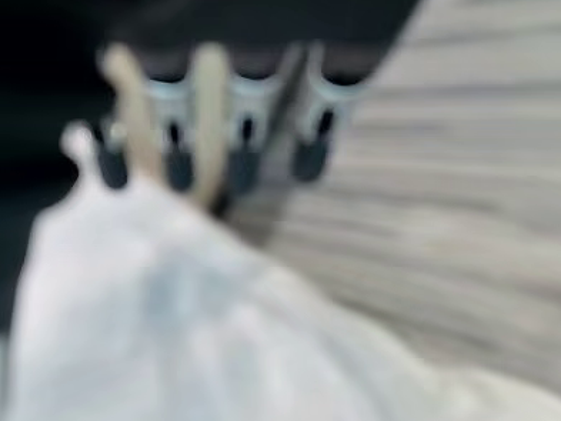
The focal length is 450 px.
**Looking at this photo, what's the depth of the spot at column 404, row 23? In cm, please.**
8.5 centimetres from the camera.

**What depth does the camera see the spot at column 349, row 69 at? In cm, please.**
Around 10.5 centimetres.

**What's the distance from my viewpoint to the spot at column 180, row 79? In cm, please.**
12.7 centimetres from the camera.

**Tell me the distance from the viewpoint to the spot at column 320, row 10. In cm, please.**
It's roughly 7.6 centimetres from the lens.

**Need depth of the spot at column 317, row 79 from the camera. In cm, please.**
It's 11.4 centimetres away.

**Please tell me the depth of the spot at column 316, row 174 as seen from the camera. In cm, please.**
Somewhere near 15.5 centimetres.

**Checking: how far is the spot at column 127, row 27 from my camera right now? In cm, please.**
About 6.4 centimetres.

